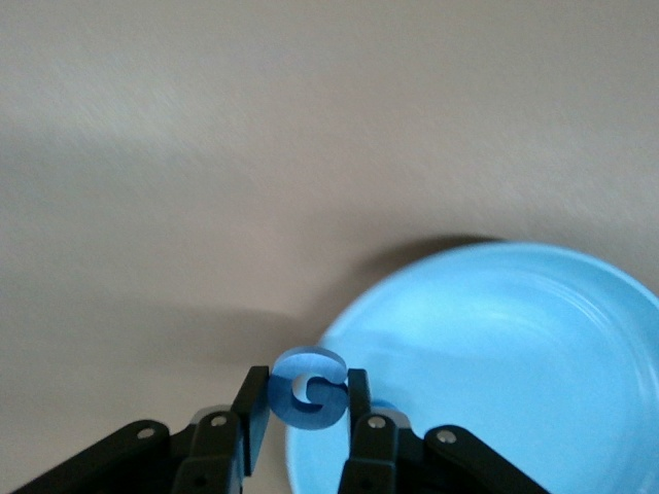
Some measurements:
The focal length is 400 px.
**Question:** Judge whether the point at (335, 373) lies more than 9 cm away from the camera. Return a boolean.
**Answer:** True

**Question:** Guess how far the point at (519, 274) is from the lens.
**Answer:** Approximately 18.8 cm.

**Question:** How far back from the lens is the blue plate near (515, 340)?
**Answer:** Approximately 19.8 cm.

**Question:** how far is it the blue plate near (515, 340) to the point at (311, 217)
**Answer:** Approximately 11.8 cm.

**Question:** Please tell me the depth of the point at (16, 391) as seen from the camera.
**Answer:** Approximately 21.2 cm.

